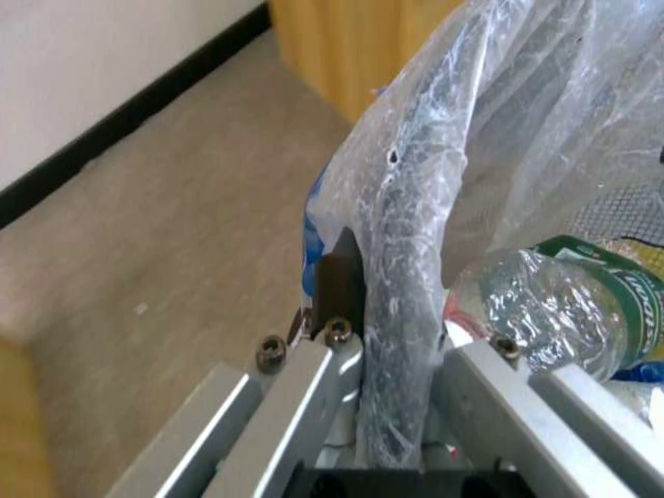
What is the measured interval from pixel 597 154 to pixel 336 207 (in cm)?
15.0

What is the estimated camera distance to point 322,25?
0.602 metres

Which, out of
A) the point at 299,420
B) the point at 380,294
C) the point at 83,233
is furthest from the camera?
the point at 83,233

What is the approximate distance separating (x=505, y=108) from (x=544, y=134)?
32 millimetres

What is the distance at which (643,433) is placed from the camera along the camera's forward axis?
0.210 ft

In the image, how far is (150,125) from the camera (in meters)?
0.755

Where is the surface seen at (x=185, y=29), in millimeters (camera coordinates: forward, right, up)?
(740, -322, 366)

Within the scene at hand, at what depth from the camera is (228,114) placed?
0.743 m

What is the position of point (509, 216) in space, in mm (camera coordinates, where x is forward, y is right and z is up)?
(194, 103, 14)

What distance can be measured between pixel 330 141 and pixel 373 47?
17.7cm

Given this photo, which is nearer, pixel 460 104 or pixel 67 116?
pixel 460 104

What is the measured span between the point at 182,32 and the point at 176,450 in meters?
0.833

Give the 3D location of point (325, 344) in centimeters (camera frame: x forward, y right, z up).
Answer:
(9.8, -0.2, -2.1)

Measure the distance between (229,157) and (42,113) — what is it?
0.352 m

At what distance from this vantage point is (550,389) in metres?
0.077

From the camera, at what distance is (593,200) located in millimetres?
186

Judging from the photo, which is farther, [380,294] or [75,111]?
[75,111]

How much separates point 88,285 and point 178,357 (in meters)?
0.222

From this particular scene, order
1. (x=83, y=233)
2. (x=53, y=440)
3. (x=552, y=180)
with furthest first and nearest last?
(x=83, y=233) > (x=53, y=440) > (x=552, y=180)

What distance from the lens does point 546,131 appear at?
0.533 feet

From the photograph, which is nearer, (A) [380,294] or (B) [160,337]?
(A) [380,294]

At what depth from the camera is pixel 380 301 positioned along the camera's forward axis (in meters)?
0.095

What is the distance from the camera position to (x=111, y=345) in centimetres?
53.6
